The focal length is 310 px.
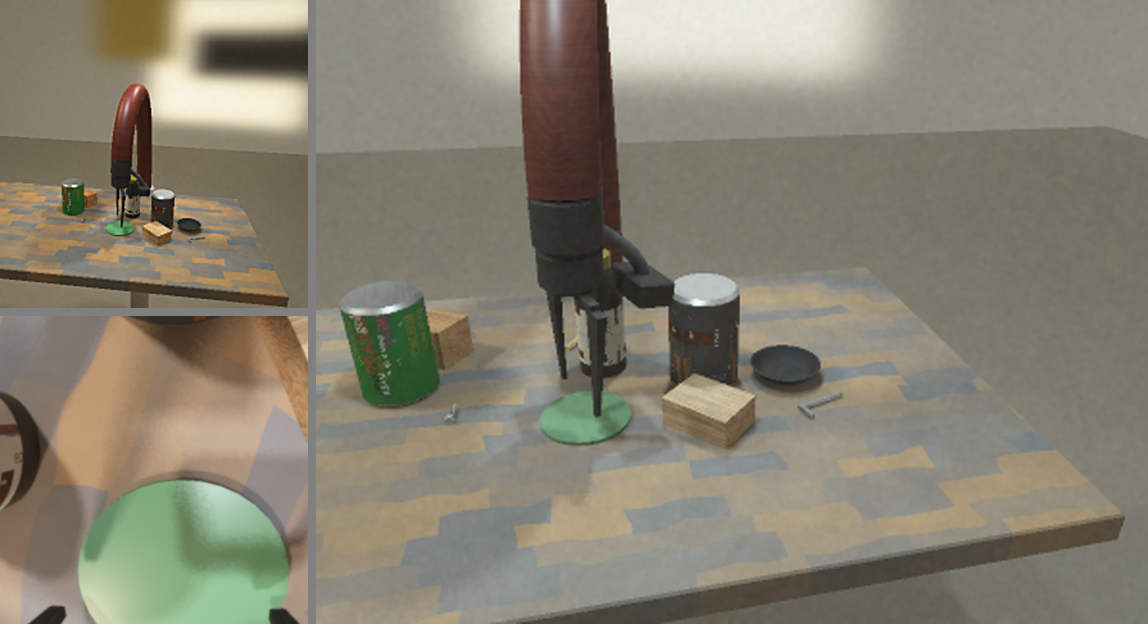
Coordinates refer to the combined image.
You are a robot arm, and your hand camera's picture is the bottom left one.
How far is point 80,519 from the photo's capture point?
0.125m

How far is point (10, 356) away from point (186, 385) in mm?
76

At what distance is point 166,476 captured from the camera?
0.118 meters

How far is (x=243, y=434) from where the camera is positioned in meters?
0.113

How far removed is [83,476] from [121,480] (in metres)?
0.016

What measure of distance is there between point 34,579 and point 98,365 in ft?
0.321

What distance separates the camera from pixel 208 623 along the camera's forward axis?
12.2cm

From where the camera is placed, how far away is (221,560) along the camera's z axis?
0.383 feet

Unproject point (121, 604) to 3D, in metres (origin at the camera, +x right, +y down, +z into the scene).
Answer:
(-0.015, 0.057, 0.124)

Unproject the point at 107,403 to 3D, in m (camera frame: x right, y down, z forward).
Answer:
(-0.018, -0.025, 0.117)

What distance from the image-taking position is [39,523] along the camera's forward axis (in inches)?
5.01

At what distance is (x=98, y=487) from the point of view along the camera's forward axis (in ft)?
0.400

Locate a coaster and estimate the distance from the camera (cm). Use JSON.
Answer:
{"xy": [183, 569], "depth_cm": 11.9}

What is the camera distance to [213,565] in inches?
4.62
